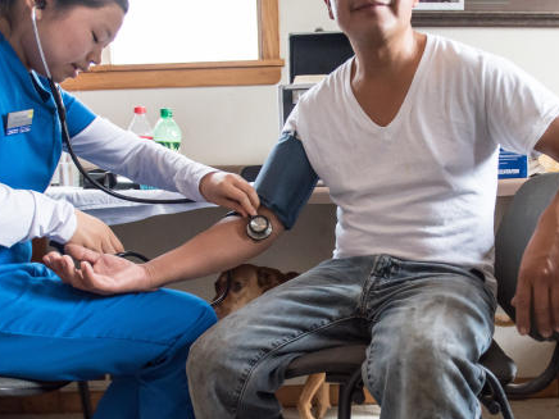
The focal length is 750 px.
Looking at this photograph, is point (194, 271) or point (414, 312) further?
point (194, 271)

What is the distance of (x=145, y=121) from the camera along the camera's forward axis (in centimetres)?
237

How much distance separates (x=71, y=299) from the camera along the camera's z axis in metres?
1.21

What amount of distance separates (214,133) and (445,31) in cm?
78

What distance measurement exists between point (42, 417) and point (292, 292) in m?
1.49

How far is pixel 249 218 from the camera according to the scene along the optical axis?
135 centimetres

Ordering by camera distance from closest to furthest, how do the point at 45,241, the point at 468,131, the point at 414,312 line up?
the point at 414,312 → the point at 468,131 → the point at 45,241

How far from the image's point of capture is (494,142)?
1264mm

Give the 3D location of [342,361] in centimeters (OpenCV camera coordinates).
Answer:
(9, 22, 108)

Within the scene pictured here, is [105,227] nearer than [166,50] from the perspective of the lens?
Yes

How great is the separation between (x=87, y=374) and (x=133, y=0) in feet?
5.58

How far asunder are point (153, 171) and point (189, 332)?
15.4 inches

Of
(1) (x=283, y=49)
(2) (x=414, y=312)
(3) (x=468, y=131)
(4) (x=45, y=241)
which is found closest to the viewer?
(2) (x=414, y=312)

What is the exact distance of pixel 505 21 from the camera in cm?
228

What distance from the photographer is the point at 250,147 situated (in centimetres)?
239

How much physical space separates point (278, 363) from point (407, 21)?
0.63 m

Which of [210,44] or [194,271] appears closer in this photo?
[194,271]

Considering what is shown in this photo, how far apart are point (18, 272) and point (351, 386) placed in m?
0.57

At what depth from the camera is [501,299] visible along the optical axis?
1.16 m

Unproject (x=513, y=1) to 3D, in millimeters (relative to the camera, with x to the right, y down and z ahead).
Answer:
(716, -633, 2282)

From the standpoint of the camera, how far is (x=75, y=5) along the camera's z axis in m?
1.21

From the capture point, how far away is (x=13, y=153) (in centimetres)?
124

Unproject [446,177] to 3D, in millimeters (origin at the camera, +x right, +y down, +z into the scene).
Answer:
(277, -53, 1224)
